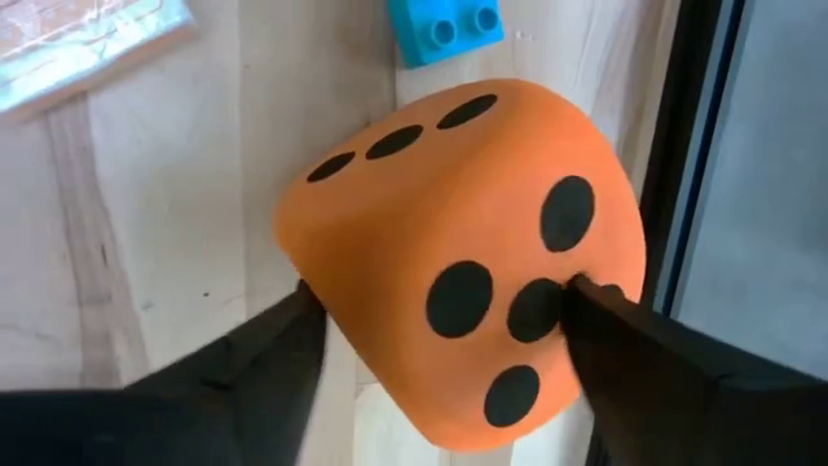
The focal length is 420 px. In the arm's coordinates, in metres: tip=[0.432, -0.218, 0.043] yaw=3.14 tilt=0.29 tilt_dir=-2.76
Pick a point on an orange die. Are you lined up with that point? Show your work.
Orange die: at (472, 253)
Going straight down, the gripper lands at: (452, 302)
Error right in the image ≈ -0.004 m
Error up in the image ≈ 0.020 m
Image right, in the arm's axes = (cos(yaw), sin(yaw)) = (cos(3.14), sin(3.14)) = (-1.000, 0.002)
Image up, in the arm's axes = (-sin(yaw), cos(yaw)) = (-0.002, -1.000)
Move = error right * image right + error up * image up = -0.004 * (-1.000, 0.002) + 0.020 * (-0.002, -1.000) = (0.004, -0.020) m
New position = tip + move = (0.432, -0.218) + (0.004, -0.020) = (0.436, -0.238) m
Length of the move = sqrt(0.004^2 + (-0.020)^2) = 0.02040 m
Lined up (within 0.02 m)? 0.02040 >= 0.02, so no
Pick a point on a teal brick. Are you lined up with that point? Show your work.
Teal brick: at (444, 29)
Going straight down, the gripper lands at: (452, 302)
Error right in the image ≈ 0.007 m
Error up in the image ≈ 0.071 m
Image right, in the arm's axes = (cos(yaw), sin(yaw)) = (cos(3.14), sin(3.14)) = (-1.000, 0.002)
Image up, in the arm's axes = (-sin(yaw), cos(yaw)) = (-0.002, -1.000)
Move = error right * image right + error up * image up = 0.007 * (-1.000, 0.002) + 0.071 * (-0.002, -1.000) = (-0.007, -0.071) m
New position = tip + move = (0.432, -0.218) + (-0.007, -0.071) = (0.425, -0.289) m
Length of the move = sqrt((-0.007)^2 + (-0.071)^2) = 0.071 m
Lined up (within 0.02 m)? 0.071 >= 0.02, so no
